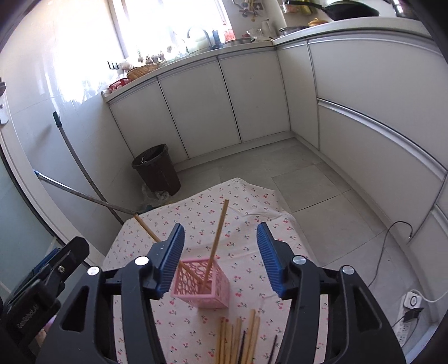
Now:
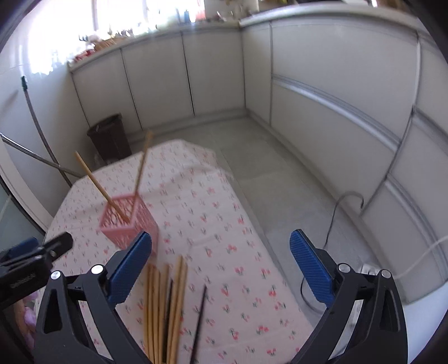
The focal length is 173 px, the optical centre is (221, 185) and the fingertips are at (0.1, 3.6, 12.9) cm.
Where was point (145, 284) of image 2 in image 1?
[218, 335]
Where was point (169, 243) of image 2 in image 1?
[240, 297]
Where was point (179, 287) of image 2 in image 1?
[251, 337]
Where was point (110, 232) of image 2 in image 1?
[188, 298]
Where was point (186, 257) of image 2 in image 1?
[258, 310]
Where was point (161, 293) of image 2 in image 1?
[233, 343]
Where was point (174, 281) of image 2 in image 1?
[246, 332]
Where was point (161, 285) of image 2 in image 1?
[234, 337]
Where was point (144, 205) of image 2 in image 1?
[219, 267]
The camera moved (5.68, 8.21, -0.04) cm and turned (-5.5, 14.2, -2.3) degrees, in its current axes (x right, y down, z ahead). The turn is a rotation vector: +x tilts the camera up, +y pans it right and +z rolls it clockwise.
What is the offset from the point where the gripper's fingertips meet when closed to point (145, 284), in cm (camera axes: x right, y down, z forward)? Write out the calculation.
In image 1: (218, 335)
Lens distortion: too large to triangulate
Estimated depth ~ 24.8 cm
Right of the camera ~ -13.3 cm
Down from the camera ~ 17.5 cm
Offset = (right, down, depth) - fingertips = (-13.3, 17.5, 24.8) - (0.1, 3.6, 12.9) = (-13.4, 13.9, 11.9) cm
Would closing now pinch that exact spot? no
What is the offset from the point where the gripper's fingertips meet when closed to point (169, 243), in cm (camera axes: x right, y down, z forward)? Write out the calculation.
In image 1: (240, 297)
Lens distortion: too large to triangulate
Estimated depth ~ 31.1 cm
Right of the camera ~ -10.0 cm
Down from the camera ~ 11.3 cm
Offset = (right, down, depth) - fingertips = (-10.0, 11.3, 31.1) - (0.1, 3.6, 12.9) = (-10.1, 7.7, 18.2) cm
Would closing now pinch that exact spot? no
